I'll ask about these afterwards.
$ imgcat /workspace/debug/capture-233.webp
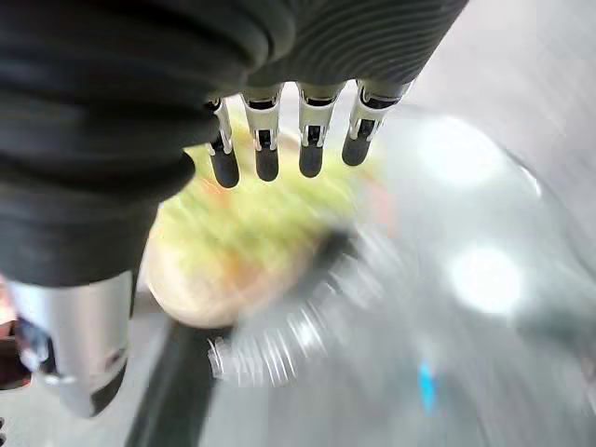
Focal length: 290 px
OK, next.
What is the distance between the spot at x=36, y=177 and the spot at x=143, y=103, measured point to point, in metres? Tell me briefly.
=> Around 0.019 m.
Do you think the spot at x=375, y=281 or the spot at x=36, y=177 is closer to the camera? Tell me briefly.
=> The spot at x=36, y=177 is closest.
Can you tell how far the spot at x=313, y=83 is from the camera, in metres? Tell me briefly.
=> 0.092 m, roughly.
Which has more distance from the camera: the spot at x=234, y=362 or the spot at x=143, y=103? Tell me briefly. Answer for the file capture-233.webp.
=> That's the spot at x=234, y=362.
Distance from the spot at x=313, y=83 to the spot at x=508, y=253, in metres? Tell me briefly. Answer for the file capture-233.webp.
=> Just about 0.196 m.
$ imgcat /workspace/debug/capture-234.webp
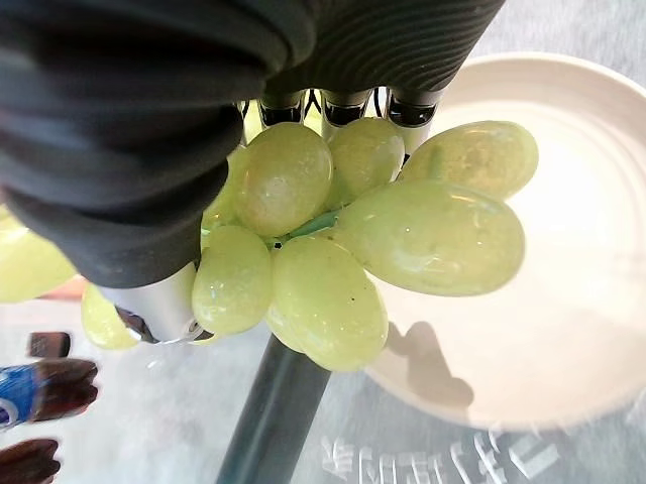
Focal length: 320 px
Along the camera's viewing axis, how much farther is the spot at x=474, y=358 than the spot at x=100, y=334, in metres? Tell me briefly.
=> by 0.079 m
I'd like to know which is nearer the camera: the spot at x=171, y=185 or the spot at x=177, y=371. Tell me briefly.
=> The spot at x=171, y=185 is the nearer one.
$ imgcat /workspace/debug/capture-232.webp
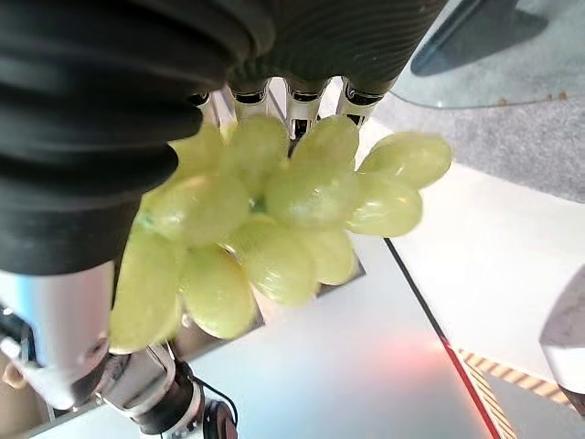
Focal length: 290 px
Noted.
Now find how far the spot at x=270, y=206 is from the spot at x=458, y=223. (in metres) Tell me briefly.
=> It's about 1.244 m.
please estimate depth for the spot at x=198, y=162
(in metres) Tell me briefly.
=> Somewhere near 0.106 m.
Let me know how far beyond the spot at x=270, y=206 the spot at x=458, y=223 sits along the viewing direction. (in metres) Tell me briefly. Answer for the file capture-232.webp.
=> Roughly 1.020 m farther from the camera.
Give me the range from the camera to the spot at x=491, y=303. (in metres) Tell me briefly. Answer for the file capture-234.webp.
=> Looks like 0.185 m.
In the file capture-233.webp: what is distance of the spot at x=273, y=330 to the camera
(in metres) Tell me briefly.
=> 0.256 m or so.
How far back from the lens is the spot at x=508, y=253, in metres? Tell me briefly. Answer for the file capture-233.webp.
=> Close to 0.205 m.
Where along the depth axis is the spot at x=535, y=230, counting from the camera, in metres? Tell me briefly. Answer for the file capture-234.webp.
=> That's 0.182 m.
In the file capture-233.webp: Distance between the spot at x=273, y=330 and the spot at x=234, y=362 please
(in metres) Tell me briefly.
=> It comes to 0.046 m.
